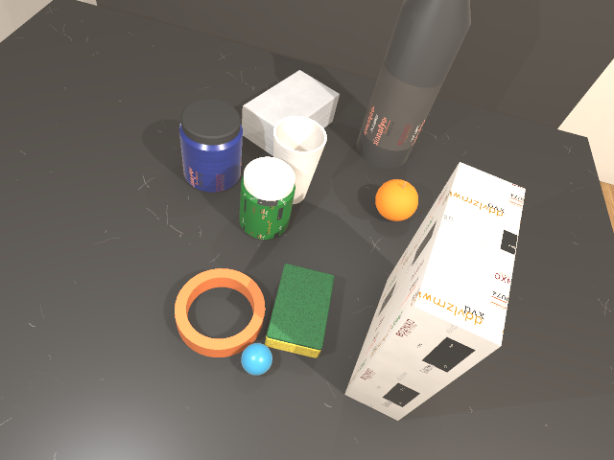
From where the camera sits, does the box near (287, 103) lie nearer than the ball near (256, 358)? Return a boolean. Answer: false
camera to the spot at (433, 307) distance pls Answer: It's roughly 306 mm from the lens.
What depth would a depth sensor at the camera report for the jar near (267, 197)? Answer: It's roughly 513 mm from the lens.
camera to the cup near (299, 140) distance pls Answer: Maybe 597 mm.
Nearer to camera: the spot at (362, 211), or the spot at (493, 252)? Answer: Pretty sure it's the spot at (493, 252).
For this image, is the spot at (395, 415) less than 200 mm away from the camera? Return a boolean. Answer: false
Order the spot at (460, 57) and the spot at (408, 294) by distance to the camera: which is closest? Answer: The spot at (408, 294) is in front.
I want to know how far the ball near (256, 358) is from the box near (287, 103). Answer: Around 391 mm.
